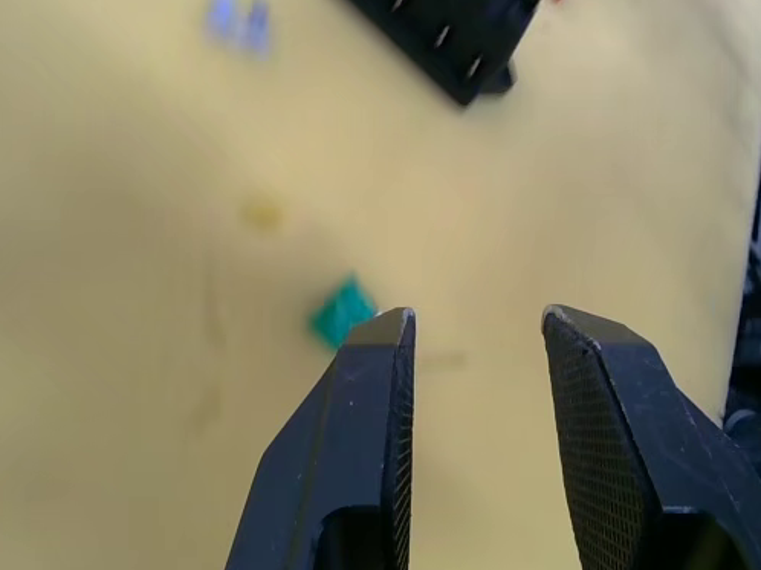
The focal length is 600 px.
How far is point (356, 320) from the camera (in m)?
0.148
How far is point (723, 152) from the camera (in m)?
0.325
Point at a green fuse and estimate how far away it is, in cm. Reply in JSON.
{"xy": [349, 307], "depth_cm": 14.8}
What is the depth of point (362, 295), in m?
0.152
